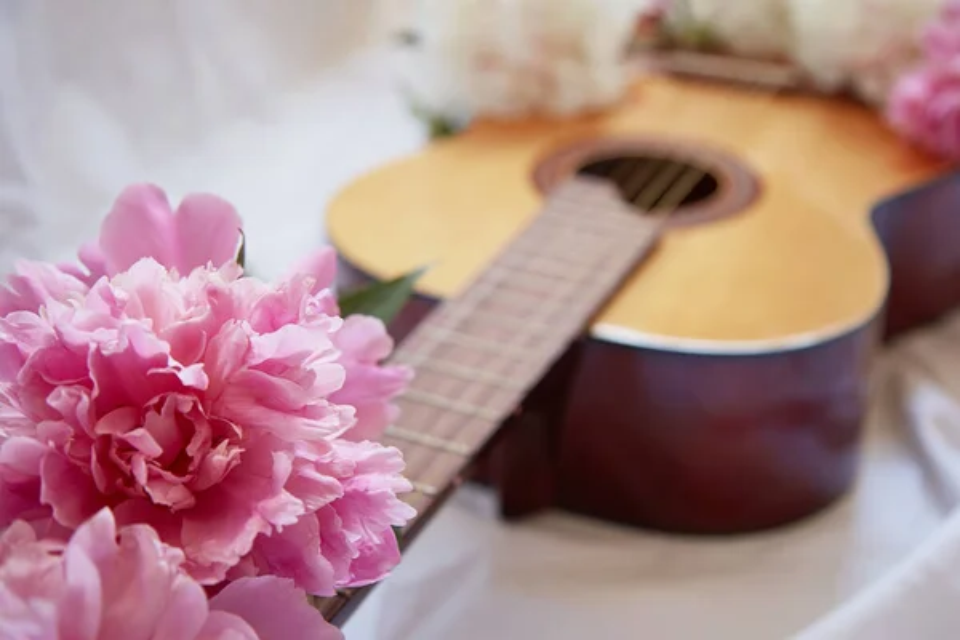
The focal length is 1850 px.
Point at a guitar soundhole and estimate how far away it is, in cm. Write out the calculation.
Position in the image: (656, 175)
Edge pixels: (543, 157), (759, 191)
Size in pixels = sqrt((759 - 543)^2 + (191 - 157)^2) = 219 px
Real size ≈ 11.0 cm
Depth = focal length * real size / size in pixels = 1850 * 11.0 / 219 = 92.9 cm
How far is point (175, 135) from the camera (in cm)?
95.1
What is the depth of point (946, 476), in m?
0.816
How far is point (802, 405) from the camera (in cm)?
77.5
